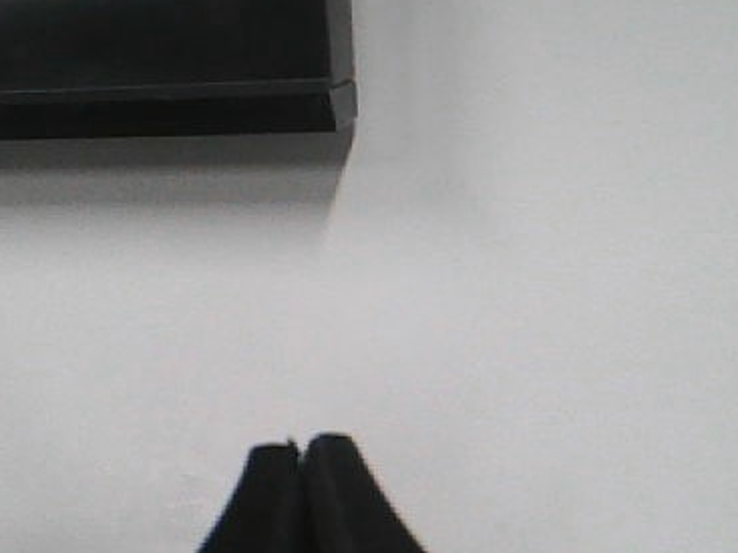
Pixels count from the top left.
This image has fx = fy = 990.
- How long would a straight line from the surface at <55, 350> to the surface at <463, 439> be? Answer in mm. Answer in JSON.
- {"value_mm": 232}
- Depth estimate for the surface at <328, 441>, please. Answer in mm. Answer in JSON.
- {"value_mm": 113}
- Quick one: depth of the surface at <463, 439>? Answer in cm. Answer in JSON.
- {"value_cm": 52.8}
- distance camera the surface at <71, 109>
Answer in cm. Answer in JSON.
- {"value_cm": 44.5}
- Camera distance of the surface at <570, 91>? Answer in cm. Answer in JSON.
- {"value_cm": 47.0}
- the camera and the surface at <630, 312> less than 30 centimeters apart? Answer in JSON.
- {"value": false}
